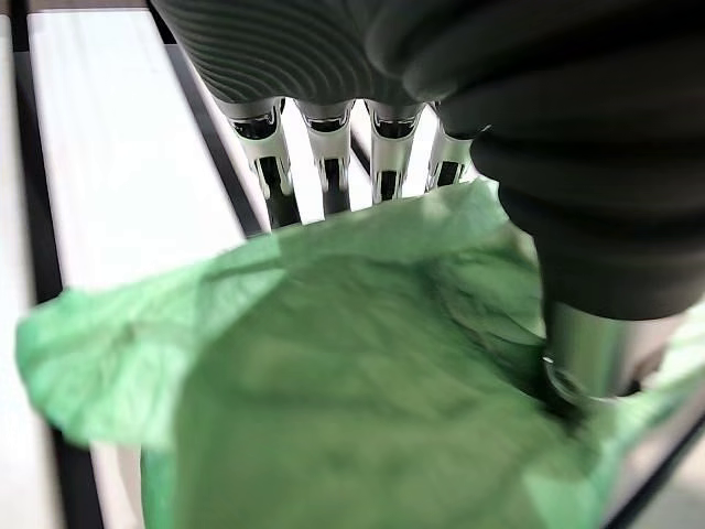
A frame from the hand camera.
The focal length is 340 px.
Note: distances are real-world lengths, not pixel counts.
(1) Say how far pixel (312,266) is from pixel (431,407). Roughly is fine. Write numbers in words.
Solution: seven centimetres
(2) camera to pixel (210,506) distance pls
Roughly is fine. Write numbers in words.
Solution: ten centimetres
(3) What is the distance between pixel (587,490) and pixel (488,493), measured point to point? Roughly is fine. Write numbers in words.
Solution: three centimetres
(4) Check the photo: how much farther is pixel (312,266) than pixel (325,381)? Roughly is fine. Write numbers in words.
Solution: two centimetres
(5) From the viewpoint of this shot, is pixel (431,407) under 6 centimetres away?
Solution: nope
